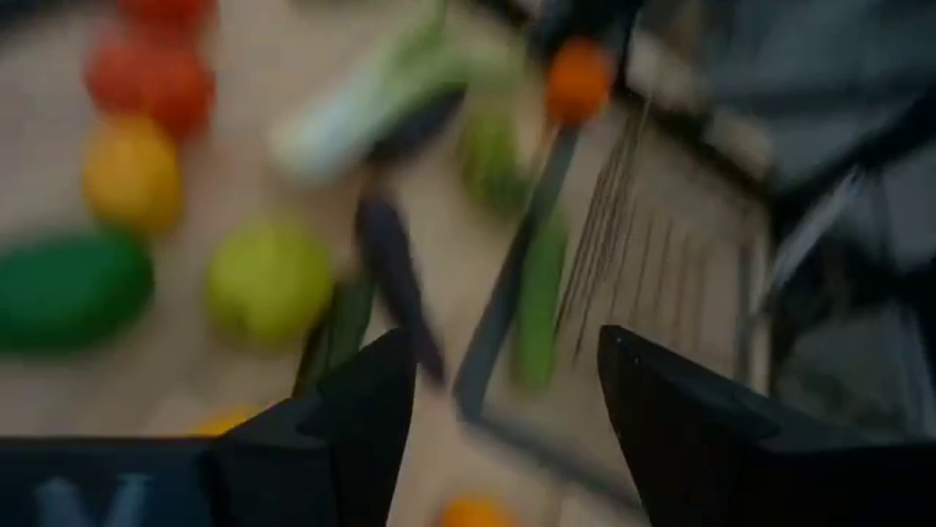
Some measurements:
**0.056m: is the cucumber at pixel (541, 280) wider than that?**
nope

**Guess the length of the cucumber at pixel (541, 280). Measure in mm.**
about 149mm

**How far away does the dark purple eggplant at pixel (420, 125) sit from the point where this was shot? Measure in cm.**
about 42cm

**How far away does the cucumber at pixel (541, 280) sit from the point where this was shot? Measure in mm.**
about 395mm

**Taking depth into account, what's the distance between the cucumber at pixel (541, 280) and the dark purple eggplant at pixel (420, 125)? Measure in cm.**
about 17cm

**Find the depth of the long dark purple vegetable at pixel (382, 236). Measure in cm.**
about 36cm

